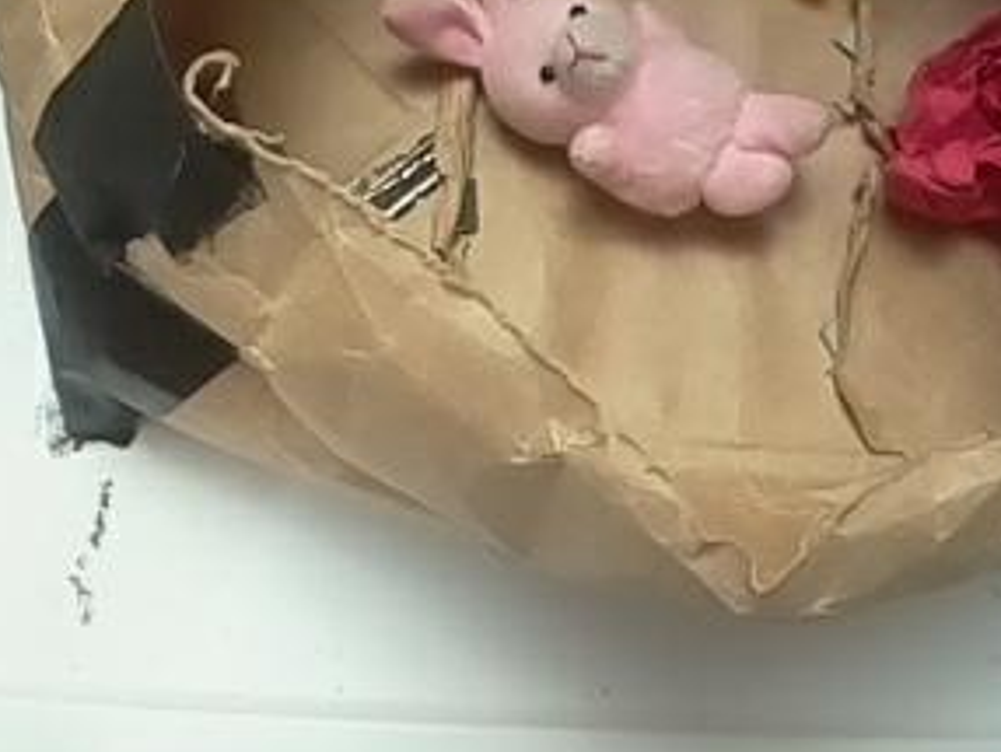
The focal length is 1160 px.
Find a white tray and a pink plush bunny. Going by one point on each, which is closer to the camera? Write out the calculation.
White tray: at (159, 627), depth ≈ 28.6 cm
Pink plush bunny: at (586, 75), depth ≈ 25.8 cm
Depths: 25.8 < 28.6
Answer: pink plush bunny
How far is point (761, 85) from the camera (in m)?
0.294
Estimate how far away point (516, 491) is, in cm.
18.3
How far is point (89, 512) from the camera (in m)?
0.289
